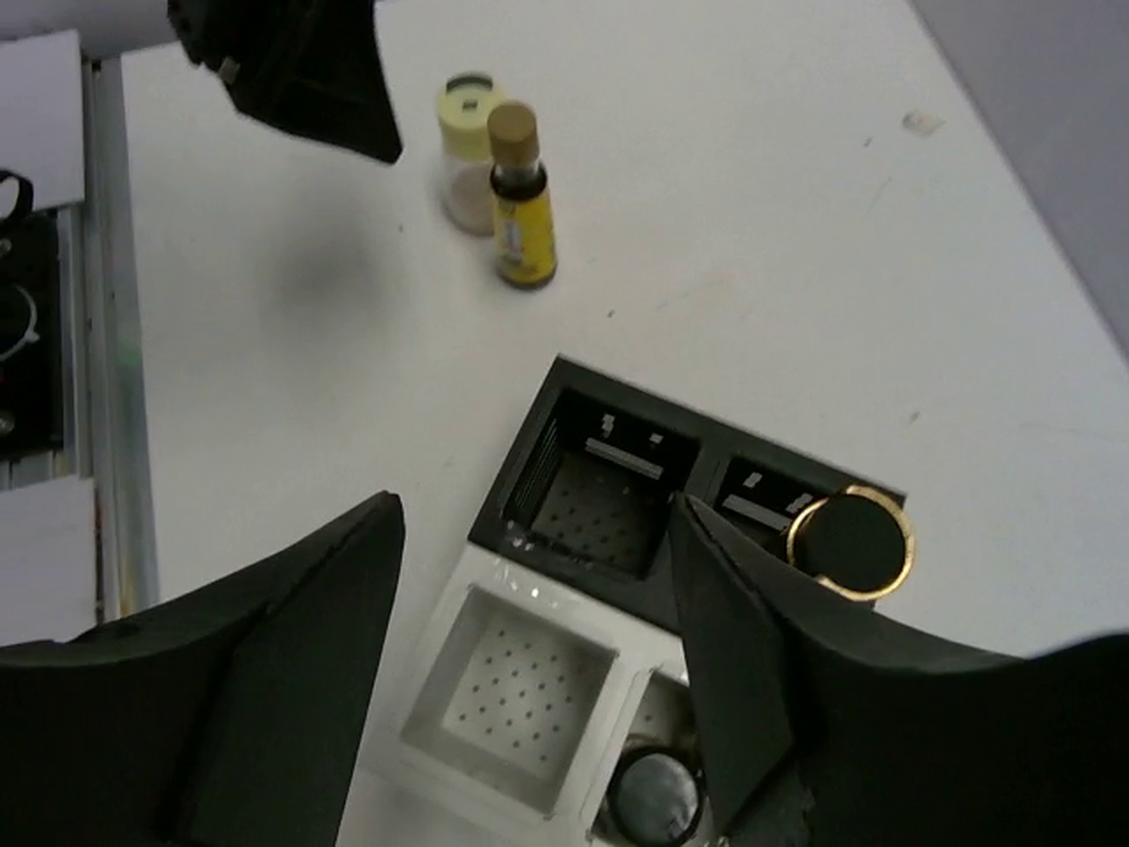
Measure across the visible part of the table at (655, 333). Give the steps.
True span ≈ 70.7 cm
Edges: (145, 387), (1082, 288)
Span in pixels = √((1082 − 145)² + (387 − 288)²) = 942 px
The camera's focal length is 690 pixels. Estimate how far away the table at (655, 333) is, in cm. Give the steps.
Distance = focal length × true span / span in pixels = 690 × 70.7 / 942 = 51.8 cm
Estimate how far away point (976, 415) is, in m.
0.487
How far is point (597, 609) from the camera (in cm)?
32.0
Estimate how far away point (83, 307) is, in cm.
52.9
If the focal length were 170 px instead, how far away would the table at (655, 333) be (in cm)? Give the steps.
Distance = focal length × true span / span in pixels = 170 × 70.7 / 942 = 12.8 cm
